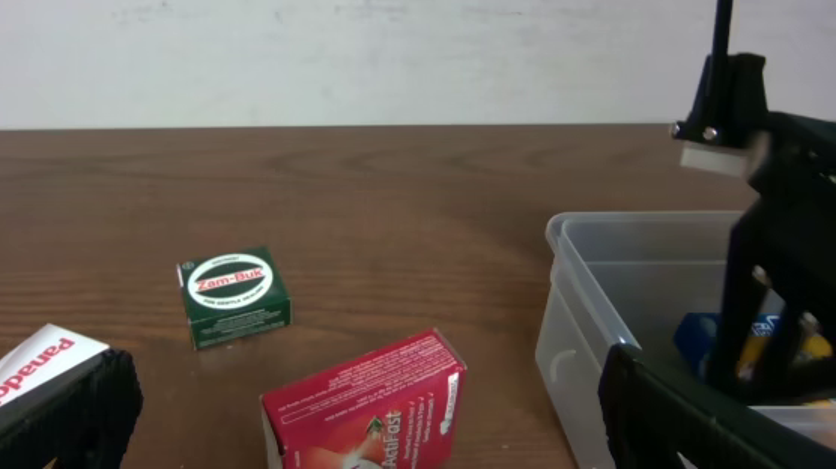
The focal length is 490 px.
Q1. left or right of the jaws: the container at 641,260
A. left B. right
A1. B

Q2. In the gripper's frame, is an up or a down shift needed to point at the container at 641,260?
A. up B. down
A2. B

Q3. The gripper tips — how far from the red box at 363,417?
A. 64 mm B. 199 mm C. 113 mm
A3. C

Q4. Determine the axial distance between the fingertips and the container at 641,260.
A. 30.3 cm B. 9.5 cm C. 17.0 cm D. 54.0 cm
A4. C

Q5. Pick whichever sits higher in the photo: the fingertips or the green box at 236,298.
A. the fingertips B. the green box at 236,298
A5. B

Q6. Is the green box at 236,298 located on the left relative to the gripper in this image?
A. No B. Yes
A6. B

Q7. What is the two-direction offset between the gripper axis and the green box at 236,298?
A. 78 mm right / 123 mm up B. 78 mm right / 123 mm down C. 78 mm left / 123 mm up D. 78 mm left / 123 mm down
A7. D

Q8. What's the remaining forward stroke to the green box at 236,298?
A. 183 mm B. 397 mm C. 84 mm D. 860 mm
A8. A

